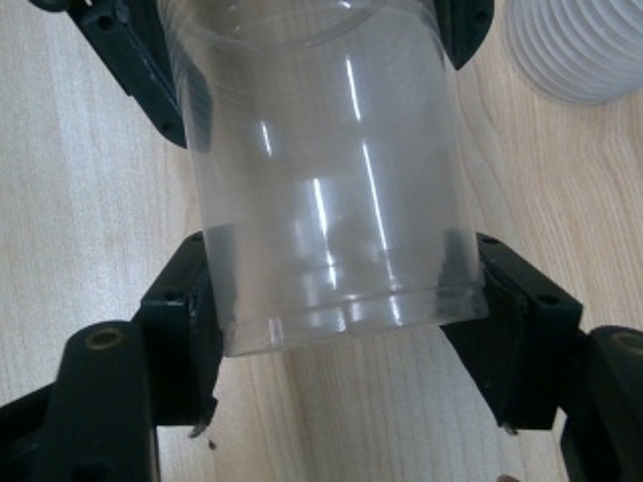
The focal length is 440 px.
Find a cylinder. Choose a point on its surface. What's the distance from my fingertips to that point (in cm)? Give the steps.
Where the fingertips would meet: pixel (329, 265), depth ≈ 11.2 cm
Cylinder: pixel (312, 75), depth ≈ 7.8 cm
Ahead = object depth - fingertip depth = 7.8 - 11.2 = -3.4 cm
Right of the fingertips ≈ -0.6 cm
Down from the fingertips ≈ -3.6 cm
Total distance = √(ahead² + right² + down²) = √((-3.4)² + (-0.6)² + (-3.6)²) = 5.0 cm
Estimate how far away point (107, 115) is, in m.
0.171
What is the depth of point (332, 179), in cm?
7.7
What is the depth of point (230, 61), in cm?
8.1
